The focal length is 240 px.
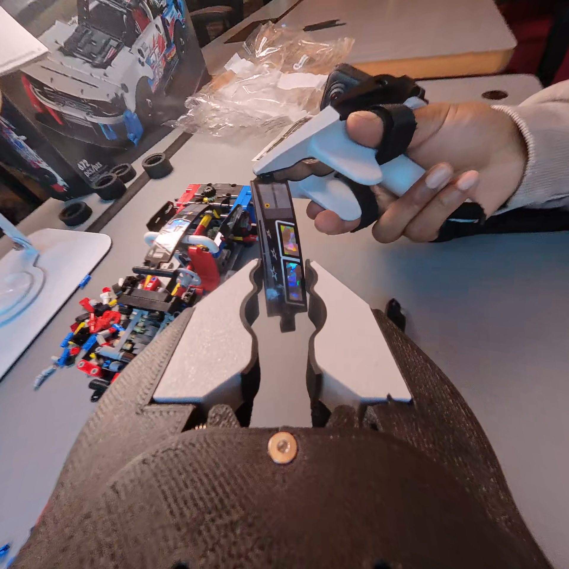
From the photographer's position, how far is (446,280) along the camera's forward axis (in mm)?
219

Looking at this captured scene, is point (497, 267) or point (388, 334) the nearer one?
point (388, 334)

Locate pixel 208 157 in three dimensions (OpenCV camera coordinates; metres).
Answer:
(-0.132, -0.221, 0.417)

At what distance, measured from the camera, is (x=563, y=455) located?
14.4cm

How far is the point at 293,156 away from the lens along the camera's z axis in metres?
0.149

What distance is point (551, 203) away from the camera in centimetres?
19.7

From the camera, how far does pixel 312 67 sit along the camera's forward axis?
0.447 m

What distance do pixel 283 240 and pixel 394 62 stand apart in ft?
1.766

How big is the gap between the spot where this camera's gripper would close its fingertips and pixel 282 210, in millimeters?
31

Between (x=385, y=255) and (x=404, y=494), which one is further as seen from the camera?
(x=385, y=255)

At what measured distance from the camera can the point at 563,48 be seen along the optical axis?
59.7 centimetres

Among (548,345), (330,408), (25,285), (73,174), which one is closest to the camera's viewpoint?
(330,408)

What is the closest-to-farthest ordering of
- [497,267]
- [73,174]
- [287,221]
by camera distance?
1. [287,221]
2. [497,267]
3. [73,174]

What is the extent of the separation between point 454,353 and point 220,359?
0.190m

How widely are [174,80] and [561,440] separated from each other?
72.0 centimetres

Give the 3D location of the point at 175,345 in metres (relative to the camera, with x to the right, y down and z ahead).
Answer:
(-0.036, 0.020, 0.078)

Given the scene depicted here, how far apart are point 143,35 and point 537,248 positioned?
0.646 meters

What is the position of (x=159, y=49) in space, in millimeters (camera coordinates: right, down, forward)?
(-229, -429, 437)

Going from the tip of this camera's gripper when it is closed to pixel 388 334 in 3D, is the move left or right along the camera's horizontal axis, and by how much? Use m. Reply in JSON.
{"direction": "right", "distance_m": 0.036}

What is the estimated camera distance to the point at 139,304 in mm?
194

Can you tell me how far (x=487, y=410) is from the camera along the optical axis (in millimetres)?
162

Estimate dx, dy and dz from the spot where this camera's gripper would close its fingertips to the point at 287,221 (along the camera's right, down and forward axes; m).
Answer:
(0.002, -0.024, -0.009)

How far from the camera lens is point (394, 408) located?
62 millimetres

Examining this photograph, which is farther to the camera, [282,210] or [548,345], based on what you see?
[548,345]

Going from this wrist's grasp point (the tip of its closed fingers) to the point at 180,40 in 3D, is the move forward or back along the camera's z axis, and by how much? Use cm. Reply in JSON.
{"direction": "forward", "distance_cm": 31.4}

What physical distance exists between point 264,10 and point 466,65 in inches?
36.70
